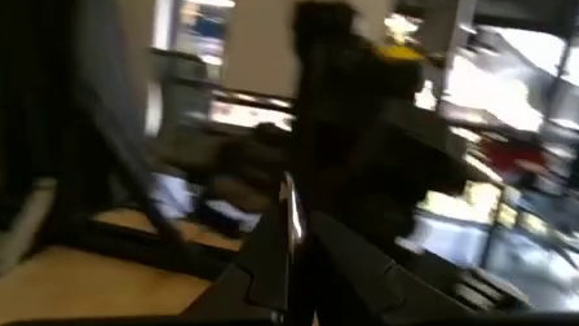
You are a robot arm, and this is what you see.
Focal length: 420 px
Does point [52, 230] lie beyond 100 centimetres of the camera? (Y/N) N
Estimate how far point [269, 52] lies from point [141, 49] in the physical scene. About 102 centimetres
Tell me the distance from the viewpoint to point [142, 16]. About 320 centimetres
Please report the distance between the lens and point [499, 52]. About 324 centimetres
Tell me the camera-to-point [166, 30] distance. About 339 centimetres
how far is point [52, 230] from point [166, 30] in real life About 307 centimetres
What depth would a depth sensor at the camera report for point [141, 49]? About 326 centimetres
